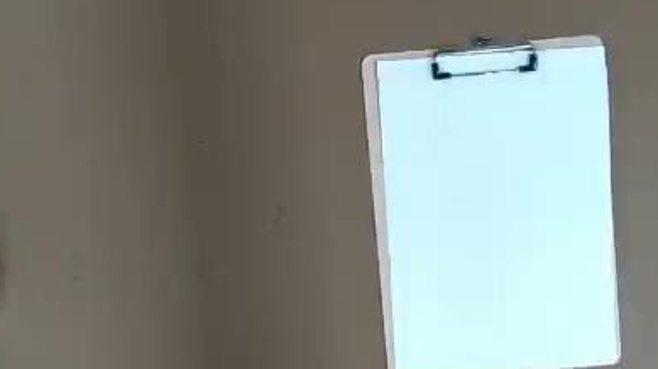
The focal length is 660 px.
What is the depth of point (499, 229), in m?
0.616
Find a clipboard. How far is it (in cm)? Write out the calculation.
Location: (489, 134)
Endpoints: (375, 216), (611, 197)
Apparent size = sqrt((611 - 375)^2 + (216 - 197)^2) = 237 px
Physical size ≈ 22.3 cm
Distance from the camera = focal length * physical size / apparent size = 660 * 22.3 / 237 = 62.1 cm
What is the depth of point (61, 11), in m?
0.604
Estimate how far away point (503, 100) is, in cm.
60.9
